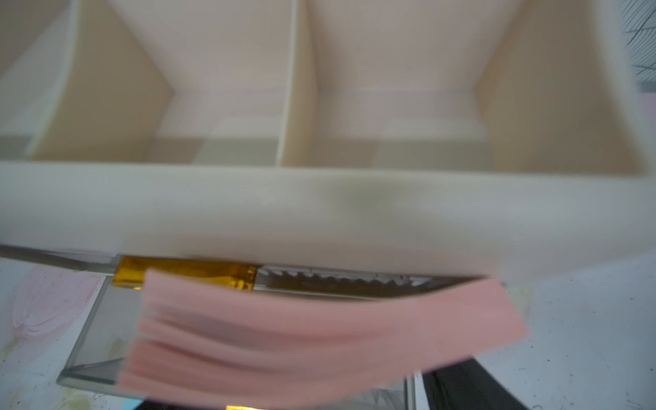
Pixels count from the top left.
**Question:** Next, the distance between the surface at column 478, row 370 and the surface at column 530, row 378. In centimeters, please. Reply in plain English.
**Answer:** ~24.7 centimetres

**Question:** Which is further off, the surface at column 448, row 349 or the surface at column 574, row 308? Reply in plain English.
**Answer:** Probably the surface at column 574, row 308.

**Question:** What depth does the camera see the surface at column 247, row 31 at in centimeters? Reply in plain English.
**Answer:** 8.0 centimetres from the camera.

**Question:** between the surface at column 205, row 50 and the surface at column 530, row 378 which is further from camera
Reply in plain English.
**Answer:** Probably the surface at column 530, row 378.

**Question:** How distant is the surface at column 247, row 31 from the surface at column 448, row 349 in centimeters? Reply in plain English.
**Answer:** approx 10.8 centimetres

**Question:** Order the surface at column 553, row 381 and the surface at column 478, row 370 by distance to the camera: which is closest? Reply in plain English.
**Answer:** That's the surface at column 478, row 370.

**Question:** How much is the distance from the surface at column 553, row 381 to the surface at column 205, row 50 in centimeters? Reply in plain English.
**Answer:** Around 36.8 centimetres.

